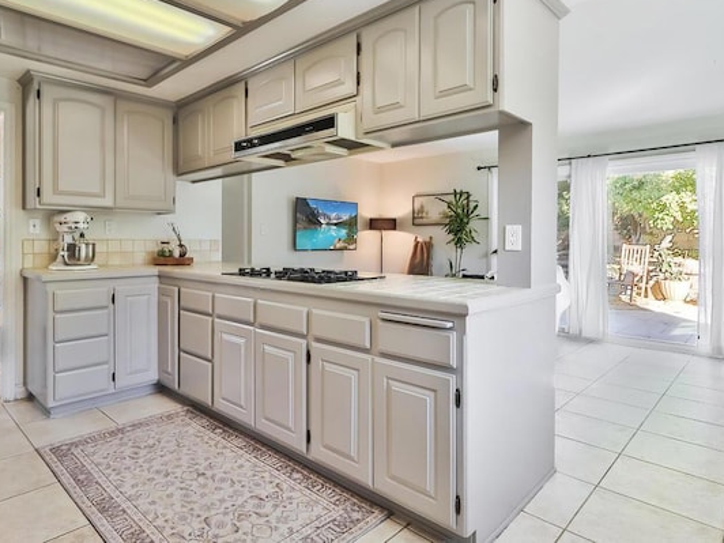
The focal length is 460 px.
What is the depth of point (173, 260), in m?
3.554
